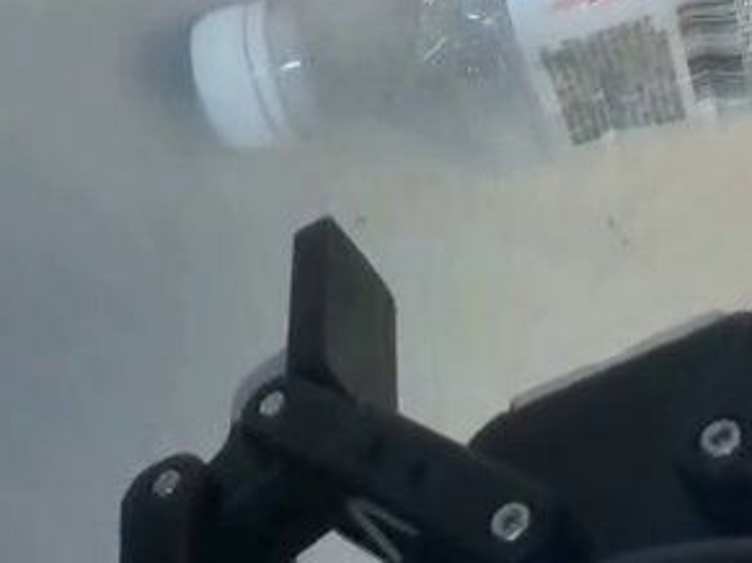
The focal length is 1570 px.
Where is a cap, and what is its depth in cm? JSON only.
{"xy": [233, 68], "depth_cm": 33.8}
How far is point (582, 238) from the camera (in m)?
0.41
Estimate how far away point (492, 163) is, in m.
0.40
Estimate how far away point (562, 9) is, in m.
0.31
